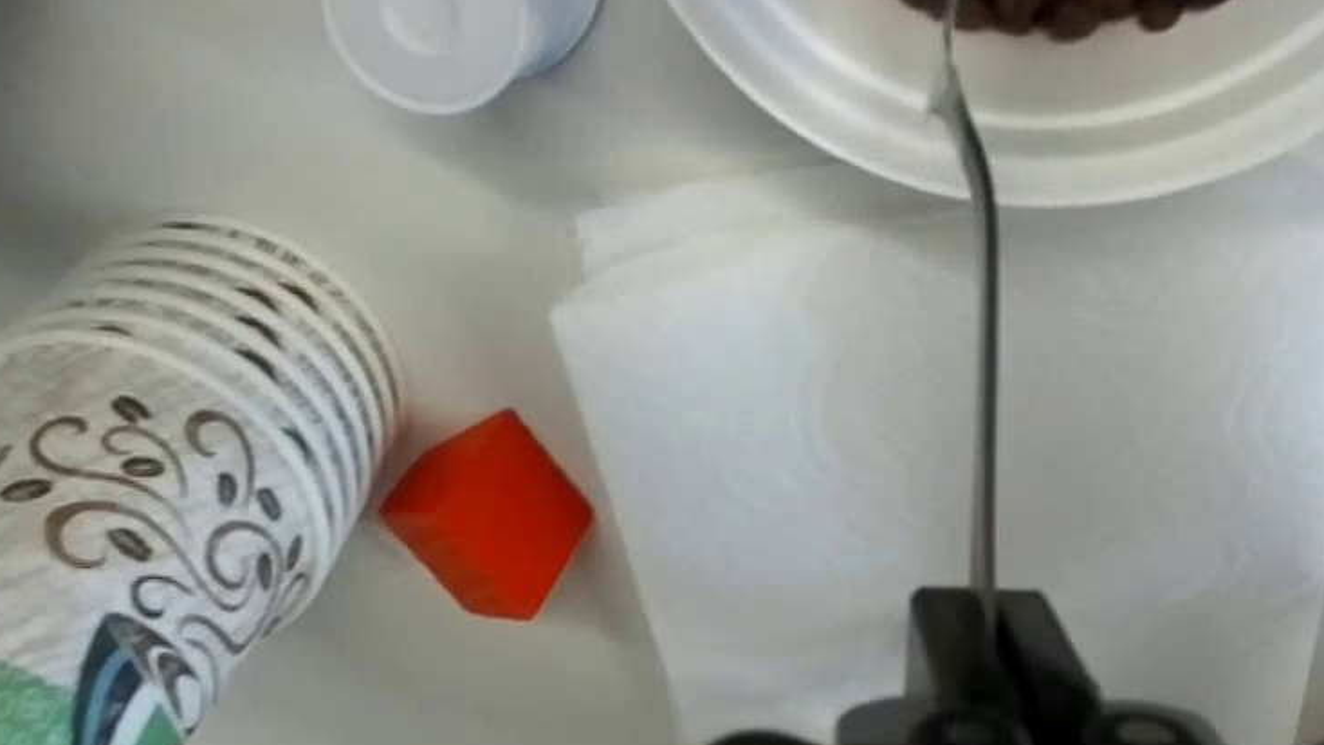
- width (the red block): 5 cm.
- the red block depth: 34 cm.
